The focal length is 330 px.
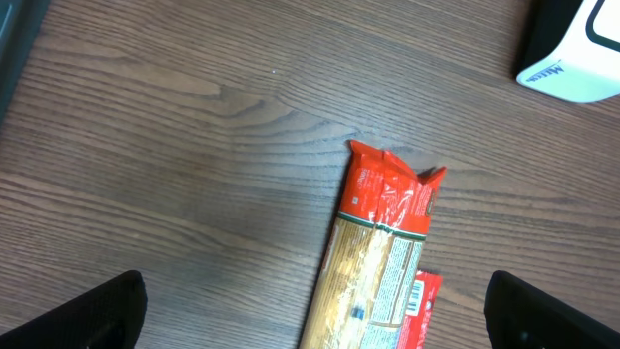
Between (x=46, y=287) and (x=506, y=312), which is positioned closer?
(x=506, y=312)

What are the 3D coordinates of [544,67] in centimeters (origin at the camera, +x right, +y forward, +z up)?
(20.8, 28.3, 9.5)

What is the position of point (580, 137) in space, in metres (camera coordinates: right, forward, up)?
(0.282, 0.333, 0.039)

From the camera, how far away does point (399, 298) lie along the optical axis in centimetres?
27.8

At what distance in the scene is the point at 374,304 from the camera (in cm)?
27.3

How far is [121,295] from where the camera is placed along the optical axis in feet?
0.277

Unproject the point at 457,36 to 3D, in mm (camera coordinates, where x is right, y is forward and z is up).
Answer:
(144, 313, 135)

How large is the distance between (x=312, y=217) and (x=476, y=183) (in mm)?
167

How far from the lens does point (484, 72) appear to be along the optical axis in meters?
0.318

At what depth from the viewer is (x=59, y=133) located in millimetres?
271

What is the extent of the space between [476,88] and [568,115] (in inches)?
4.19

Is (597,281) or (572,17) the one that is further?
(597,281)

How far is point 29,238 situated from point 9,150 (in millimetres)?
75

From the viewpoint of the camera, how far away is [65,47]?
27.0 centimetres

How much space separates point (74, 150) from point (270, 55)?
0.186m

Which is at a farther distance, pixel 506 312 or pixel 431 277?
pixel 431 277

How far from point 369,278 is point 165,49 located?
26.3cm

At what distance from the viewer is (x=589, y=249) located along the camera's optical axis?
0.338 meters

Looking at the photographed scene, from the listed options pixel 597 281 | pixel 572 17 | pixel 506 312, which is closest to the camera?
pixel 506 312

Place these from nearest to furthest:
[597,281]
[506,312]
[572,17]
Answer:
[506,312]
[572,17]
[597,281]

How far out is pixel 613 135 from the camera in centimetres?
33.7

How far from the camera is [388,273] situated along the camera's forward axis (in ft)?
0.893

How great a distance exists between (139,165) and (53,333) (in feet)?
0.789
